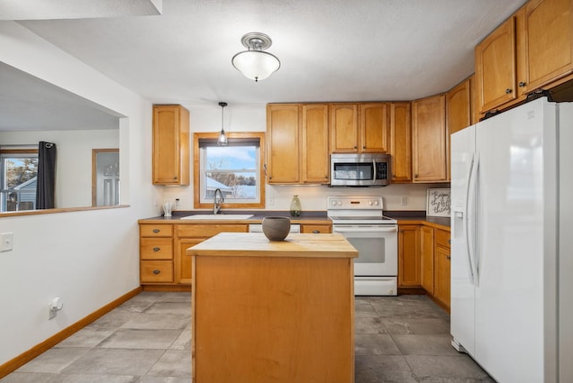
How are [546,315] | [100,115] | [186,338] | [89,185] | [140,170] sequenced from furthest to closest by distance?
[89,185] > [100,115] > [140,170] > [186,338] > [546,315]

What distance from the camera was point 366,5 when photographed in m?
1.77

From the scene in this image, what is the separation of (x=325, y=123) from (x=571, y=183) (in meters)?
2.55

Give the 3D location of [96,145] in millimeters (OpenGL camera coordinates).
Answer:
(-3251, 786, -4927)

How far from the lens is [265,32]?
6.74ft

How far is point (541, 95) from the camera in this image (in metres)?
1.69

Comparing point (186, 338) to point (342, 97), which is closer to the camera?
point (186, 338)

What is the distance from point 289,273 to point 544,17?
6.66ft

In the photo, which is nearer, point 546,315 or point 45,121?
point 546,315

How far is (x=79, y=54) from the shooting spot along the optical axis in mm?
2391

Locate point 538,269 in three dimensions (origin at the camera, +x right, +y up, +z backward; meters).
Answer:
(1.20, -0.37, -1.37)

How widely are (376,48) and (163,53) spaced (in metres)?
1.72

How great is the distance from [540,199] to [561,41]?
2.91ft

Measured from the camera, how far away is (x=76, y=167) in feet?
16.2

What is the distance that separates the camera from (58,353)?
83.5 inches

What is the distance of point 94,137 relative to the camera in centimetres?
493

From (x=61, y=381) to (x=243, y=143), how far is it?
299cm

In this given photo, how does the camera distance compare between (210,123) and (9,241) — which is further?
(210,123)

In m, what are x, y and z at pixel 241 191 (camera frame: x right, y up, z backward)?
(-0.63, 0.00, -4.05)

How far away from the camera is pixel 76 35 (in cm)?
210

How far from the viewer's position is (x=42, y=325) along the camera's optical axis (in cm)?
215

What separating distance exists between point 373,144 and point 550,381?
2.70 meters

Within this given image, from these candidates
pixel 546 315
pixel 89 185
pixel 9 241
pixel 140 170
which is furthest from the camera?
pixel 89 185
